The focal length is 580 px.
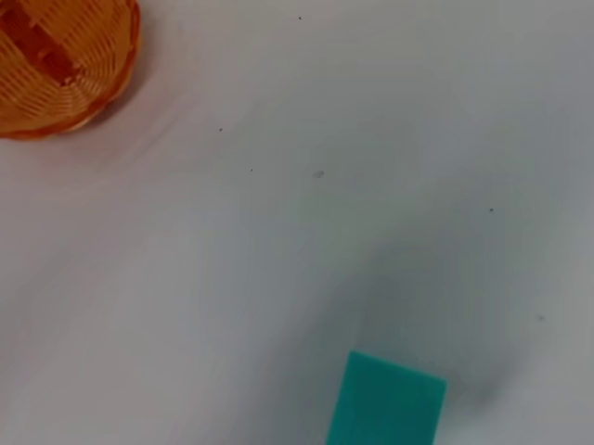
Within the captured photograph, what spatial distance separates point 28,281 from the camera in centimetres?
30.3

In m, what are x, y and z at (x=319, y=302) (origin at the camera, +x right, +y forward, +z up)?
(0.019, 0.295, -0.044)

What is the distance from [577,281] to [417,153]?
0.333ft

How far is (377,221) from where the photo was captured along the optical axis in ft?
0.979

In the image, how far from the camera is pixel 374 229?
0.298 metres

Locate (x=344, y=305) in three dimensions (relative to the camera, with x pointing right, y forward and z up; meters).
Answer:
(0.032, 0.295, -0.045)

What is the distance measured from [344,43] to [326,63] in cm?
1.5

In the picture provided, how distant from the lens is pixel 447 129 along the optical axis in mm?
302

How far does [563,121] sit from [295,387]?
19.4 centimetres

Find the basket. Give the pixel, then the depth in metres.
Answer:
(56, 69), 0.293 metres

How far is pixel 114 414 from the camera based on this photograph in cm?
29.3

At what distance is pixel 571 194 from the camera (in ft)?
0.969

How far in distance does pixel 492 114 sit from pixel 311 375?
164mm

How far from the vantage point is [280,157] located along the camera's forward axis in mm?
304

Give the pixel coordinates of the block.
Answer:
(385, 403)

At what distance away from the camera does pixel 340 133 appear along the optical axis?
0.997ft
